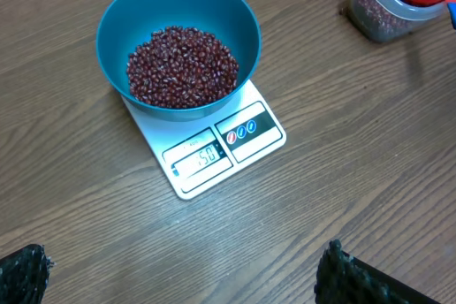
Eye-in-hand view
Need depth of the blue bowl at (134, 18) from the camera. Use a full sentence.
The distance from the camera to the blue bowl is 33.5 cm.
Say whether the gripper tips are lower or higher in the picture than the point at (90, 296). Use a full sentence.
The gripper tips are higher in the picture.
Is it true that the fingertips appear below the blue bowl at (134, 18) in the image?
Yes.
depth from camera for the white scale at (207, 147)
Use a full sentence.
The distance from the camera to the white scale is 34.3 cm.
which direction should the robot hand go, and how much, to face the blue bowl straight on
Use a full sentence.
Before approaching the blue bowl, the arm must first move 6.2 cm to the left and 7.4 cm up.
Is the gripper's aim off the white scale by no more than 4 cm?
No.
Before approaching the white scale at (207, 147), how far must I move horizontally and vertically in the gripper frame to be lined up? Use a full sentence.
The gripper should go 2.3 cm to the right and 6.5 cm down.
